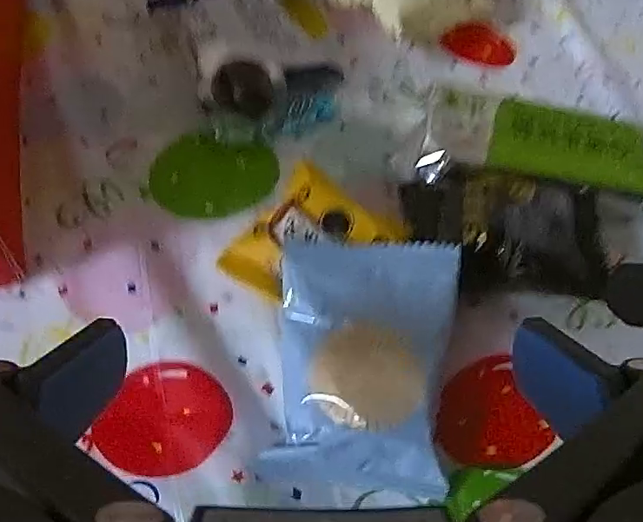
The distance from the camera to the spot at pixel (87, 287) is 22.6 cm.
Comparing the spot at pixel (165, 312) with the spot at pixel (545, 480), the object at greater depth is the spot at pixel (165, 312).
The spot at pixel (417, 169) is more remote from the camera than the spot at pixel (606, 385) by 16.5 cm.
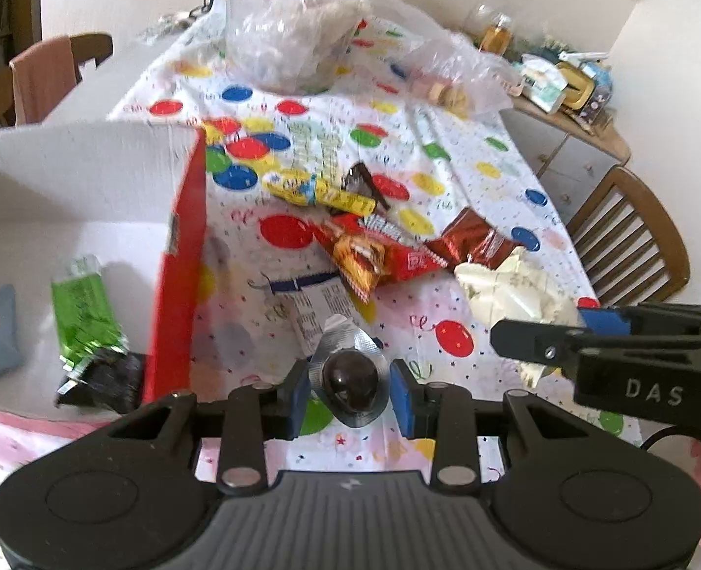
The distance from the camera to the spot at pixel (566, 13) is 76.3 cm.
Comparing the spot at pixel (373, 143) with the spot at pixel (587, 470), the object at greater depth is the spot at pixel (373, 143).
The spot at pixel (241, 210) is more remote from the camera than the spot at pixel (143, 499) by 29.5 cm.
